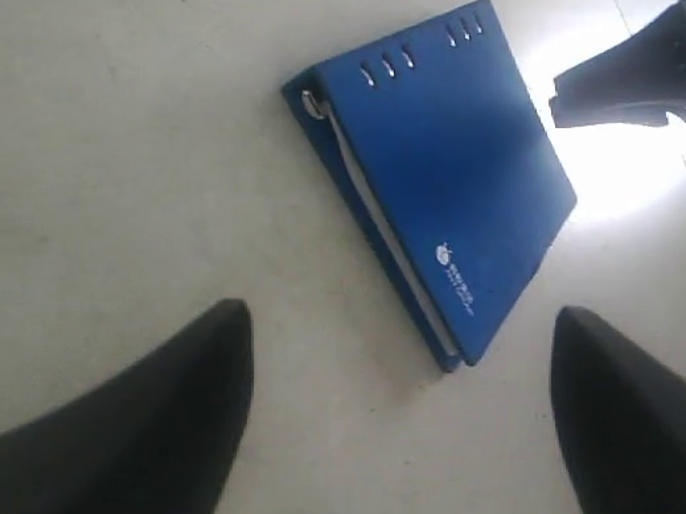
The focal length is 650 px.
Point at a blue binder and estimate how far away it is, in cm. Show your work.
Position in the image: (420, 122)
Edges: (382, 39), (518, 295)
Apparent span = √((518 - 382)² + (295 - 39)²) = 290 px
Physical span ≈ 14.3 cm
Distance from the camera = focal length · physical span / apparent span = 650 · 14.3 / 290 = 32.1 cm
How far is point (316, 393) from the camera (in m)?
0.24
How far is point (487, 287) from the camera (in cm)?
30.9
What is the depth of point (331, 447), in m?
0.24
